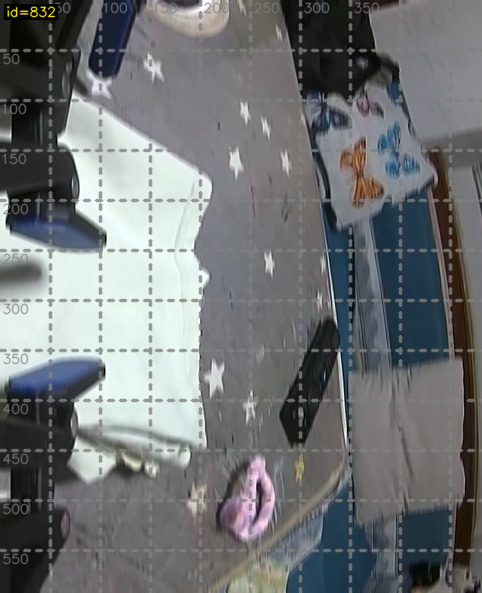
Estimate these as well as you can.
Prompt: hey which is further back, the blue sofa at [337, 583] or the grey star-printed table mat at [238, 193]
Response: The blue sofa.

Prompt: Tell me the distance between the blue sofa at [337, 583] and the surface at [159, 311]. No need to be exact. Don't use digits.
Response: Five feet.

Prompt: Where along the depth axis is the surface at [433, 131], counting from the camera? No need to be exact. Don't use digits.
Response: Six feet.

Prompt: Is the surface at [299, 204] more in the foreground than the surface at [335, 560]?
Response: Yep.

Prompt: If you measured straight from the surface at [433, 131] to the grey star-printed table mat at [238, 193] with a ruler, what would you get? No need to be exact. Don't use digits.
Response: Six feet.

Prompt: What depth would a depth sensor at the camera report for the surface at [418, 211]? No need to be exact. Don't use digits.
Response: Six feet.

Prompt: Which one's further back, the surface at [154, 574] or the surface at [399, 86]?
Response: The surface at [399, 86].

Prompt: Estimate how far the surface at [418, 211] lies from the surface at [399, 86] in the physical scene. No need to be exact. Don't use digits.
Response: Two feet.

